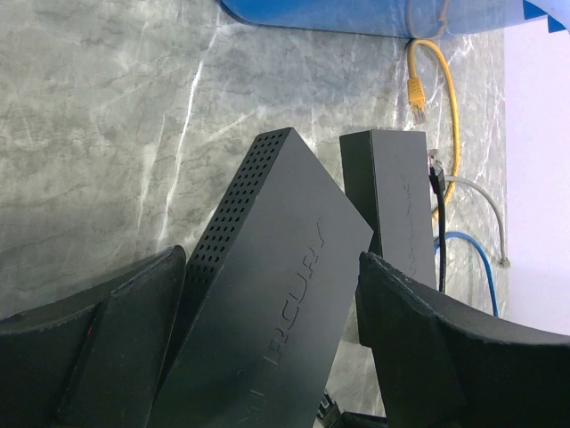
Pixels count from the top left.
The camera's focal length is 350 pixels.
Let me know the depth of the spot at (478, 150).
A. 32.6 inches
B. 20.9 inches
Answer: B. 20.9 inches
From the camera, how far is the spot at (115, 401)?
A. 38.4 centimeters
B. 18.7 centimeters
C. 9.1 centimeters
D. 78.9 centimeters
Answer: C. 9.1 centimeters
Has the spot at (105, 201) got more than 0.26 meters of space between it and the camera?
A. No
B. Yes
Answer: A. No
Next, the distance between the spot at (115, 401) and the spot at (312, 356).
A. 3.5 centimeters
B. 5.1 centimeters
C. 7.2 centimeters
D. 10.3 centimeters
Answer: D. 10.3 centimeters
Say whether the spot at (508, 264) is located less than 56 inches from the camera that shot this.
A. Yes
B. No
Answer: A. Yes
